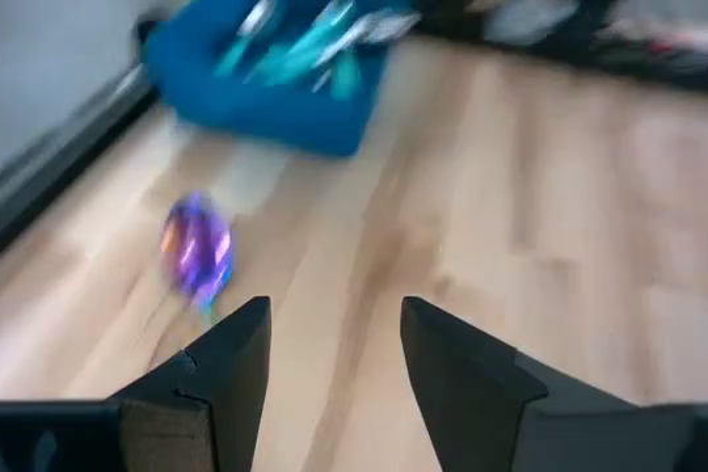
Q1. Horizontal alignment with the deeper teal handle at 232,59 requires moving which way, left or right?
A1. left

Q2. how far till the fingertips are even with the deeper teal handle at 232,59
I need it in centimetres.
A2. 36.1

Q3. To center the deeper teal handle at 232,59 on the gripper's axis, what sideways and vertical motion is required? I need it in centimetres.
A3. 7.7 left, 8.0 up

